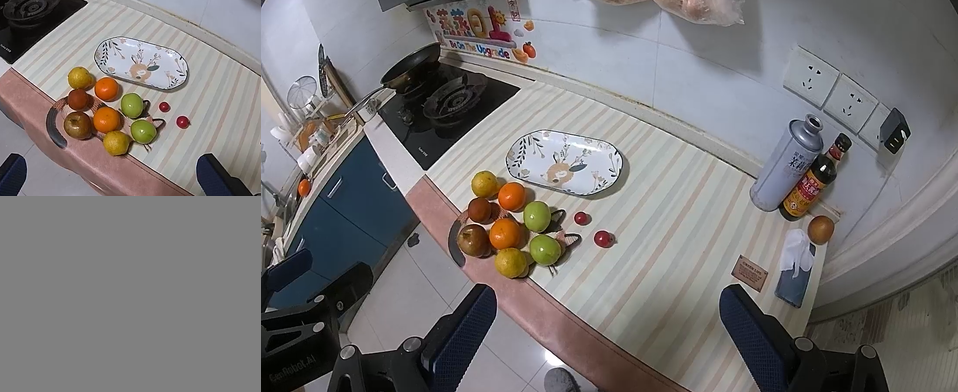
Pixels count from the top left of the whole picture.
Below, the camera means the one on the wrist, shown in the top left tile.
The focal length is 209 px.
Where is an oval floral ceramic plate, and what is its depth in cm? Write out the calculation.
Location: (109, 54)
Edges: (95, 50), (189, 76)
Size in the image = sqrt((189 - 95)^2 + (76 - 50)^2) = 98 px
Actual size: about 28.5 cm
Depth = focal length * actual size / size in the image = 209 * 28.5 / 98 = 60.8 cm
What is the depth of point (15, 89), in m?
0.58
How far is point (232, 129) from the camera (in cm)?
50.2
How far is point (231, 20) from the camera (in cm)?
55.1
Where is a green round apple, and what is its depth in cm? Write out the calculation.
Location: (132, 105)
Edges: (122, 96), (141, 114)
Size in the image = sqrt((141 - 122)^2 + (114 - 96)^2) = 26 px
Actual size: about 6.4 cm
Depth = focal length * actual size / size in the image = 209 * 6.4 / 26 = 51.4 cm
